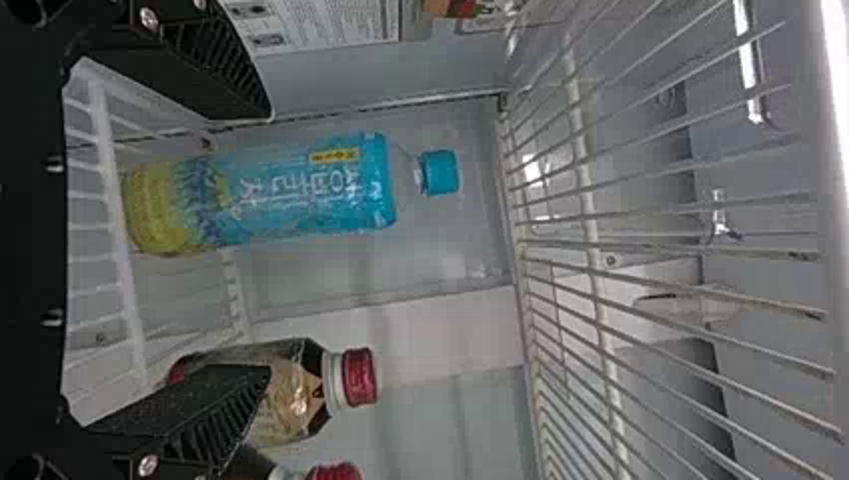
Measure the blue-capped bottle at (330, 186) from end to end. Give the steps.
Real size ≈ 20.2 cm
Edges: (126, 216), (457, 168)
Size in pixels = sqrt((457 - 126)^2 + (216 - 168)^2) = 334 px
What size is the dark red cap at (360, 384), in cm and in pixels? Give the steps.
Real size ≈ 3.4 cm
Edges: (354, 351), (364, 404)
Size in pixels = sqrt((364 - 354)^2 + (404 - 351)^2) = 54 px
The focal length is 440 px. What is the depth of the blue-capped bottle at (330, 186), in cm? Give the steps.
Depth = focal length * real size / size in pixels = 440 * 20.2 / 334 = 26.6 cm
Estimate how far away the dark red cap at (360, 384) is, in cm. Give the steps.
Depth = focal length * real size / size in pixels = 440 * 3.4 / 54 = 27.7 cm
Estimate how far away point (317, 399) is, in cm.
26.8
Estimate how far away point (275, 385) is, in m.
0.261
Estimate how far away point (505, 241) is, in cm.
45.2
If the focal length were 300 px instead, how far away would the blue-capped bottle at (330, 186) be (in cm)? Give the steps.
Depth = focal length * real size / size in pixels = 300 * 20.2 / 334 = 18.1 cm
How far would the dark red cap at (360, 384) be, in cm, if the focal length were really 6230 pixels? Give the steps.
Depth = focal length * real size / size in pixels = 6230 * 3.4 / 54 = 392.3 cm
